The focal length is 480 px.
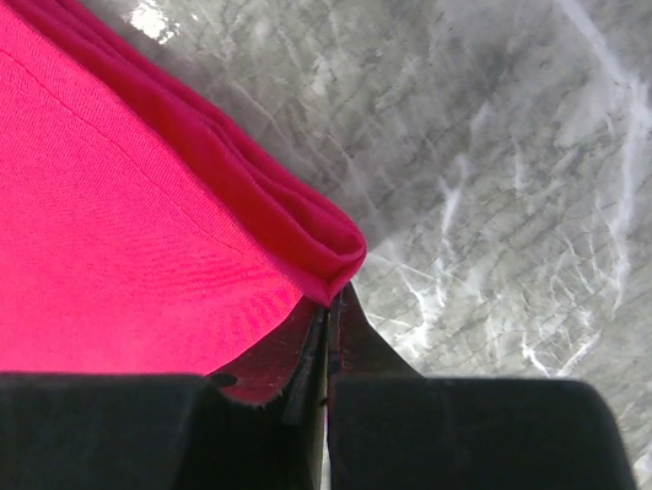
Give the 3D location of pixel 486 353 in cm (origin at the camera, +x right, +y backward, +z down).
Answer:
(6.2, -18.5, 4.2)

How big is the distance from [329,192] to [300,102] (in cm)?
2.8

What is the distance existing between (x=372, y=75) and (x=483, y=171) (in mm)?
44

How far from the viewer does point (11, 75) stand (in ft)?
0.391

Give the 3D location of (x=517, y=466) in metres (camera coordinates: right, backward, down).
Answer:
(0.012, -0.030, 0.014)

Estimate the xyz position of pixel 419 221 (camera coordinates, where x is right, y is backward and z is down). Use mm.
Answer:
(29, -149, -7)

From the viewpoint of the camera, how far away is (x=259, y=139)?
13.3 centimetres

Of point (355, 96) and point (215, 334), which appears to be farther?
point (215, 334)

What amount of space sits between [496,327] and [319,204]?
0.284 ft

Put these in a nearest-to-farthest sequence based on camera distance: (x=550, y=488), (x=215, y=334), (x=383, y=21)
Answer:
(x=550, y=488)
(x=383, y=21)
(x=215, y=334)

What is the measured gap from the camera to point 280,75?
0.402ft

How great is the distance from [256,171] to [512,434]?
11.0 cm

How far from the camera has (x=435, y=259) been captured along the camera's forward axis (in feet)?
0.517

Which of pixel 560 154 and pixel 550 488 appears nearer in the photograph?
pixel 550 488

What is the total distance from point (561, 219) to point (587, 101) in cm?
3.8

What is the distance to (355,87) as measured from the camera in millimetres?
124

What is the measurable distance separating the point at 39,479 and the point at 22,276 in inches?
5.99

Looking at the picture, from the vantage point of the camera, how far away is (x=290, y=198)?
13.4 cm

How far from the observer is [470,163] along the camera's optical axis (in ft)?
0.452

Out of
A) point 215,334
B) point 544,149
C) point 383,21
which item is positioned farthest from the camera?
point 215,334

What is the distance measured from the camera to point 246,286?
153 millimetres

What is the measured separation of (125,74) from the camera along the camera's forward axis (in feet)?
0.384

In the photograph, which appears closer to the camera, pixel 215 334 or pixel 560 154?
pixel 560 154
